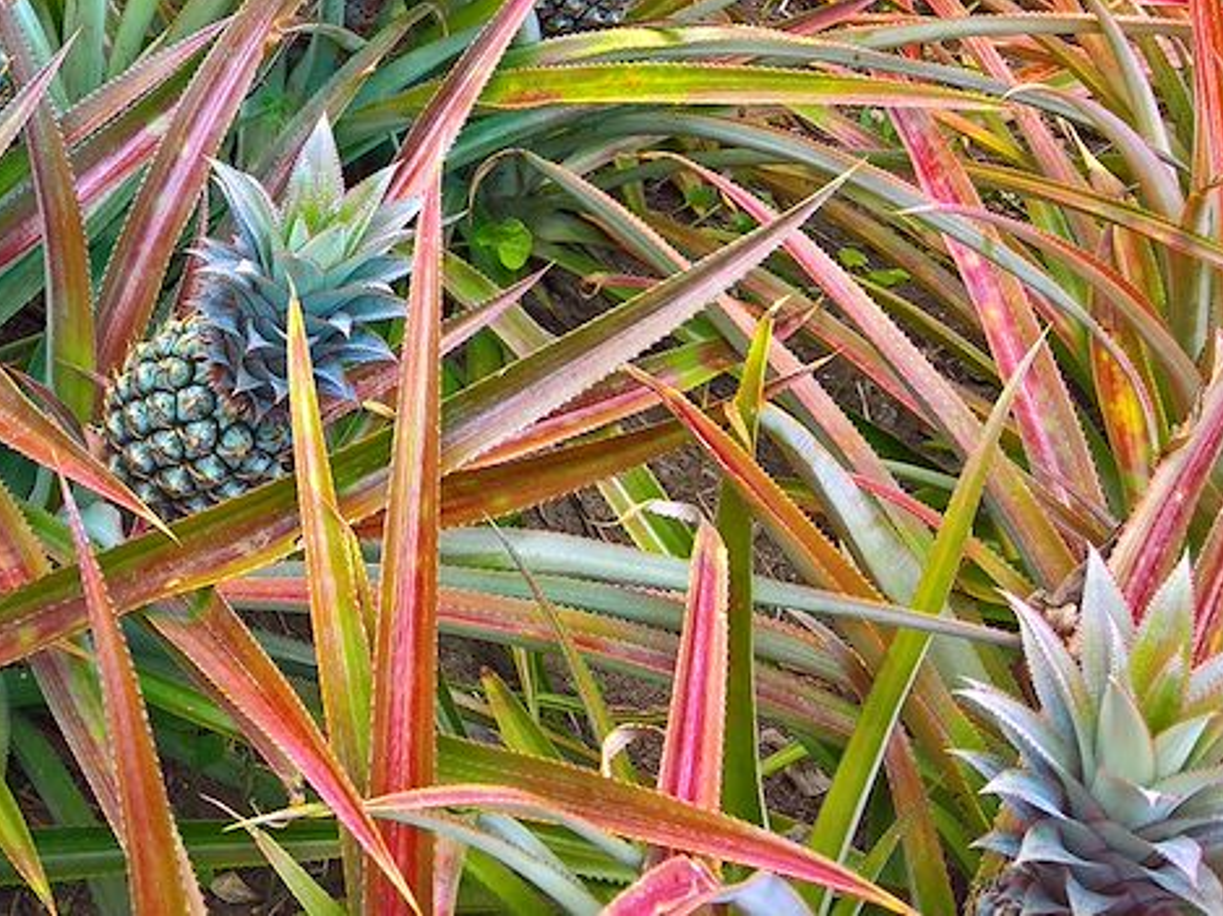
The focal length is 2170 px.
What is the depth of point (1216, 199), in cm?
151.9
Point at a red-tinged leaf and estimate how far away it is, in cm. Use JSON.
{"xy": [269, 510], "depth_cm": 108.0}
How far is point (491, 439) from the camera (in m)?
1.132
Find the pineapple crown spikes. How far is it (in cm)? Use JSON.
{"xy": [306, 267], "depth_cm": 107.1}
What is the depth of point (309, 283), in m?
1.073
